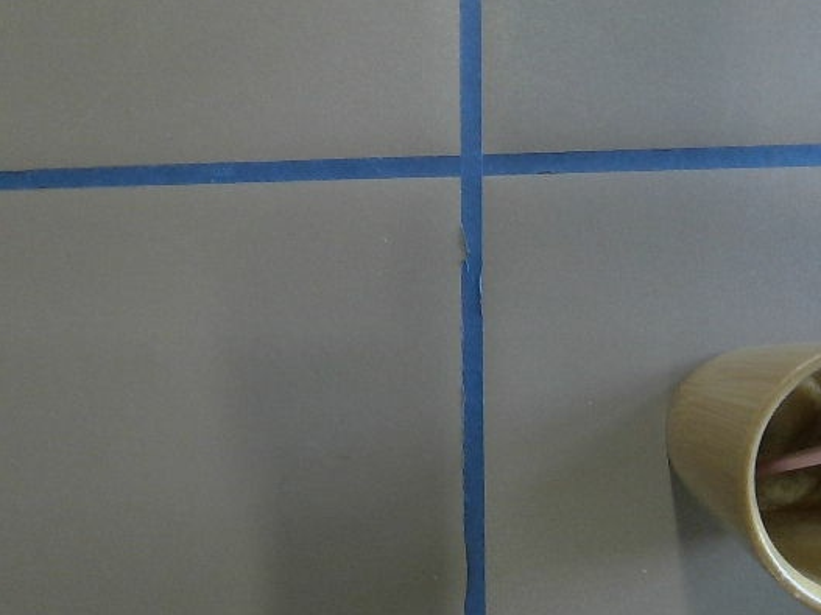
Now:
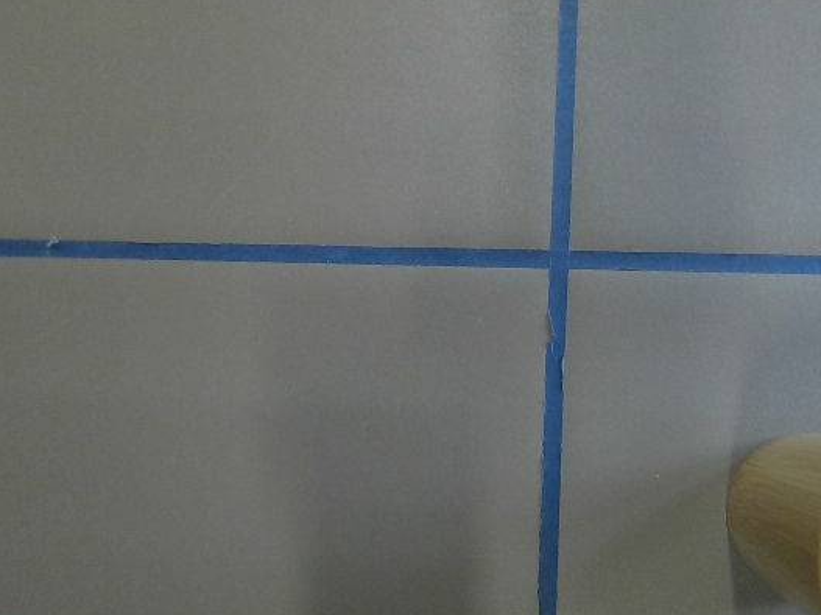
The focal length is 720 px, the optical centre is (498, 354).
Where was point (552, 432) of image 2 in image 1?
[472, 359]
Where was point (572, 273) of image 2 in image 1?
[486, 180]
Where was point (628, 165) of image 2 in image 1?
[545, 53]
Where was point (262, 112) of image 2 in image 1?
[128, 14]
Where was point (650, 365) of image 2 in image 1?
[577, 279]
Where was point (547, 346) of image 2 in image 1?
[462, 264]
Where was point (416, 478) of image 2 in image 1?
[325, 418]
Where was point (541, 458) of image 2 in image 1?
[461, 389]
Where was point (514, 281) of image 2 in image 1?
[422, 192]
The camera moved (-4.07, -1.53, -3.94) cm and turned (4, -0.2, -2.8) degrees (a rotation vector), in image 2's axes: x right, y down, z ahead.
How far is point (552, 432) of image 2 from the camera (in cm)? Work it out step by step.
In image 1: (472, 359)
Lens distortion: small
Corrected for the turn = (472, 359) rotated by (-4, 0.2, 2.8) degrees = (473, 408)
Parallax in x = 473 − 552 = -79 px
Pixels from centre = 473 − 498 = -25 px
Depth = (focal length × move right − pixels from centre × move ahead) / parallax = (720 × (-4.07) − (-25) × (-3.94)) / (-79) = (-2930.4 − 98.5) / (-79) = -3028.9 / (-79) = 38.3 cm
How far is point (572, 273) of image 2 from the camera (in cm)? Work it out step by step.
In image 1: (486, 180)
Lens distortion: small
Corrected for the turn = (486, 180) rotated by (-4, 0.2, 2.8) degrees = (496, 232)
Parallax in x = 496 − 572 = -76 px
Pixels from centre = 496 − 498 = -2 px
Depth = (focal length × move right − pixels from centre × move ahead) / parallax = (720 × (-4.07) − (-2) × (-3.94)) / (-76) = (-2930.4 − 7.88) / (-76) = -2938.28 / (-76) = 38.7 cm
